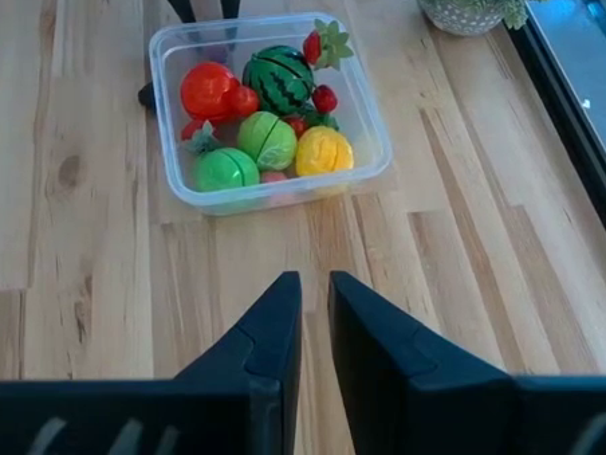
From what you can see, is the produce @ (266, 134) too wide to fit between fingers opened to 2cm? Yes or no?
Answer:
yes
Does the striped watermelon @ (278, 73) have a width larger than 3cm? Yes or no?
Answer:
yes
hey, in this photo is the strawberry @ (322, 93) on the left or right side of the red tomato @ (209, 81)?
Answer:
right
What 3D move in camera directions (left/right, up/down, forward/back) takes the produce @ (266, 134) to the position of the striped watermelon @ (278, 73)? In centimetres, please.
Answer:
right by 1.0; up by 5.6; forward by 0.9
